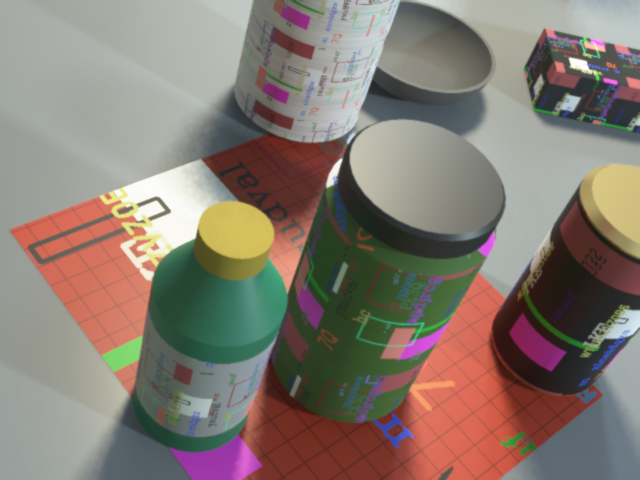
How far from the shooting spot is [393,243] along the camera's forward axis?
13.99 inches

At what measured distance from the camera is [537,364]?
479mm

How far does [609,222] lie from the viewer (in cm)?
41.4

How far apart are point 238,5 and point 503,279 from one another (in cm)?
29.3

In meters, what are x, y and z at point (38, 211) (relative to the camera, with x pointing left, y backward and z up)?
(0.156, -0.495, 0.016)

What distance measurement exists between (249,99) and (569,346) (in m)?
0.25

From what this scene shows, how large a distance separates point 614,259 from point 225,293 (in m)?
0.19

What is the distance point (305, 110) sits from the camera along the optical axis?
1.831 feet

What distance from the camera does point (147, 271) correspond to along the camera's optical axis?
1.592 feet

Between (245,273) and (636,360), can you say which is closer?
(245,273)

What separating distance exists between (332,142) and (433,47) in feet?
0.47

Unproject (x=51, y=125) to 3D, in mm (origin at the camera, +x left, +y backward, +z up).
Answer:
(163, -541, 69)

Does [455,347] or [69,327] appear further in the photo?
[455,347]

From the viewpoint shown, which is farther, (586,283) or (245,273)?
(586,283)

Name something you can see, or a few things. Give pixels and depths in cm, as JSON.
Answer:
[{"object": "can", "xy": [577, 289], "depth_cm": 43.8}, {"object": "jar", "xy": [385, 267], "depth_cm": 36.1}]

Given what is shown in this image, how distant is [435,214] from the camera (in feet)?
1.17

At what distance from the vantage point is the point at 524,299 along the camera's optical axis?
47.3 cm

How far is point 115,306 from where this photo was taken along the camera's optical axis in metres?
0.47
